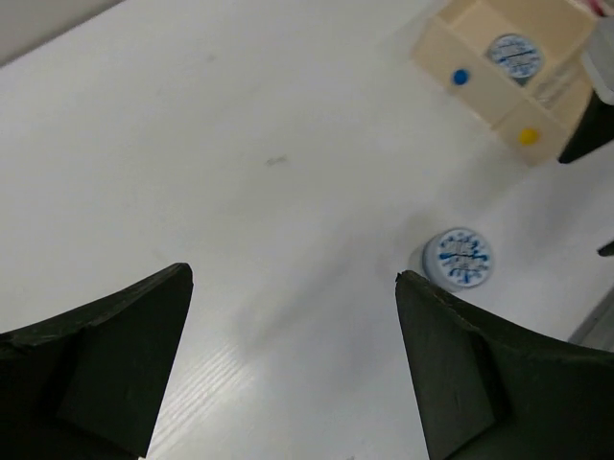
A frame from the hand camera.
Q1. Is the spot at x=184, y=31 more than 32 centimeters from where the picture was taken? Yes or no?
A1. yes

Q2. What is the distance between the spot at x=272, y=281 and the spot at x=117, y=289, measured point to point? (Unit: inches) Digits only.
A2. 6.6

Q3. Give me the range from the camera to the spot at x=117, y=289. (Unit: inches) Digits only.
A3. 15.9

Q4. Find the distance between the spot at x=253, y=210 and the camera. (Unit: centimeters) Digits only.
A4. 43.9

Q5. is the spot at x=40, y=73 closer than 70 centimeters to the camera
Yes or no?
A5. yes

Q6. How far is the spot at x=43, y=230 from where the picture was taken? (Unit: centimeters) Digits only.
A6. 41.2

